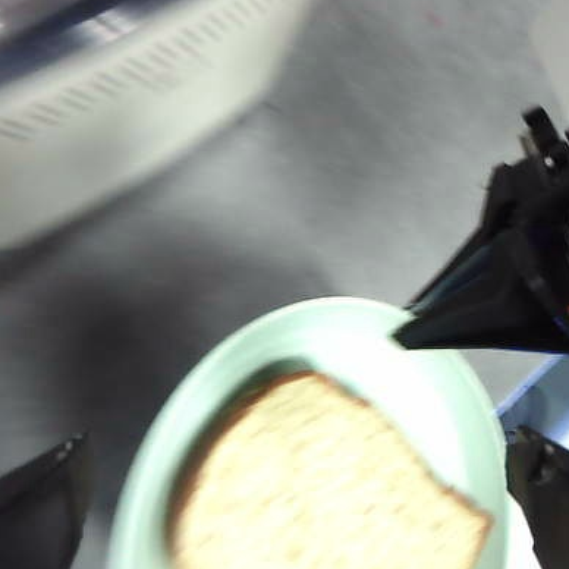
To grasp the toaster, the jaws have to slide left.
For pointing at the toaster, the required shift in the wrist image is up.
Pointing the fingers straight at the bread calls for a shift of 4 millimetres right and 101 millimetres down.
